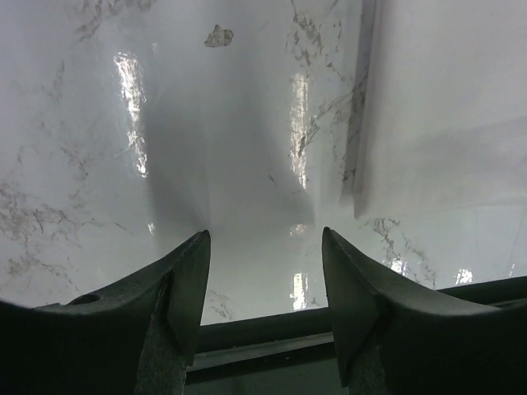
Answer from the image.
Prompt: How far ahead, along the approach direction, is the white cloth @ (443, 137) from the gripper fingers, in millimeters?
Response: Approx. 41 mm.

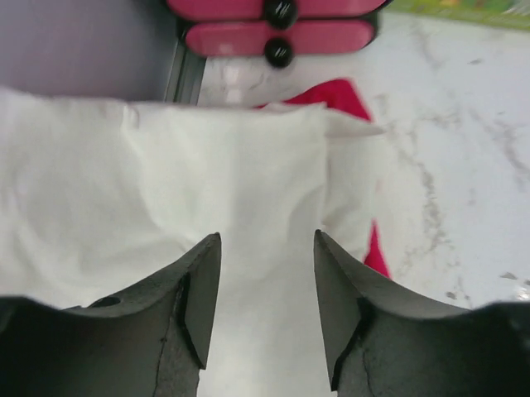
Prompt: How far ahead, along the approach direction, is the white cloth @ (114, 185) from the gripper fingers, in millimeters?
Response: Approx. 49 mm.

